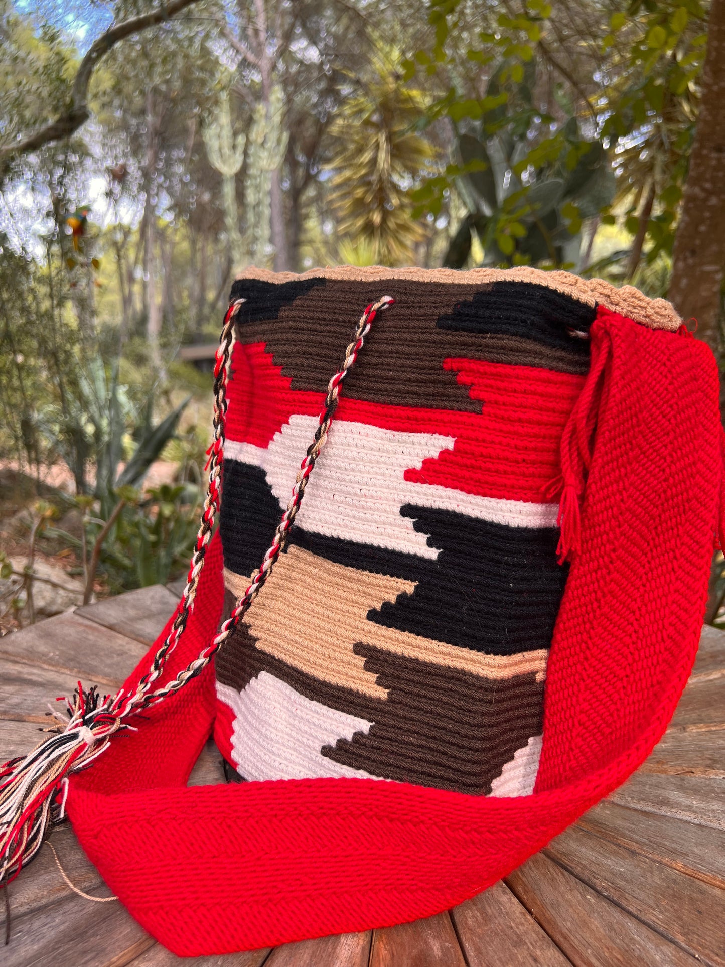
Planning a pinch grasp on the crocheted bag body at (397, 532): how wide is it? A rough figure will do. It's about 7 inches across.
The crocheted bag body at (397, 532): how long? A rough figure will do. Around 11 inches long.
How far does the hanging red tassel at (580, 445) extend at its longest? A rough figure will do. Maybe 5 inches.
